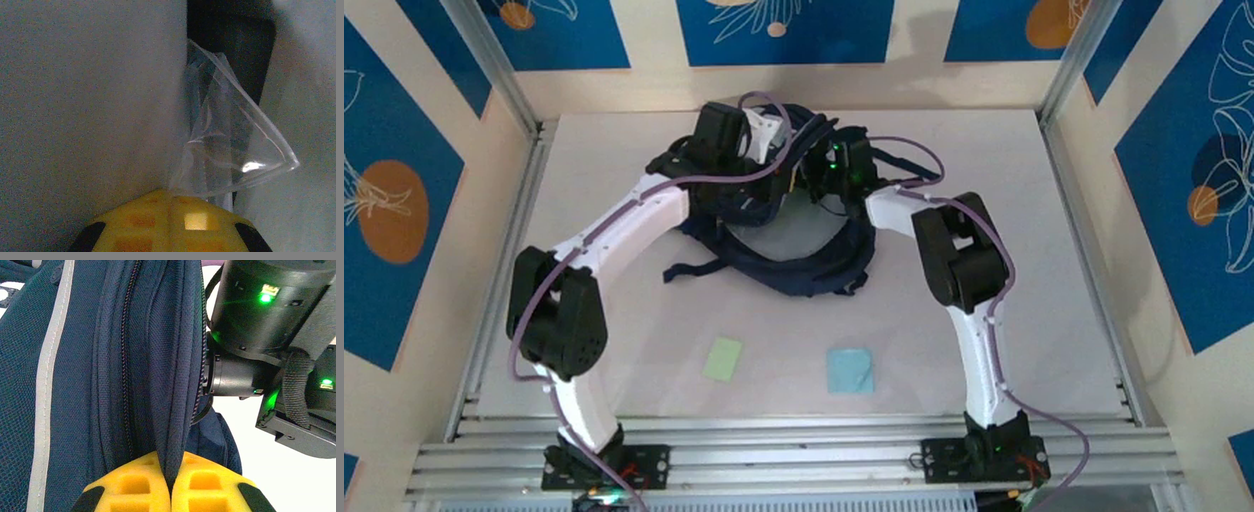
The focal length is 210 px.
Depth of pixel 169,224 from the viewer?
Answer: 6.2 cm
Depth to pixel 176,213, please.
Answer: 6.9 cm
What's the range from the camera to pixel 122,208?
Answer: 7.2 cm
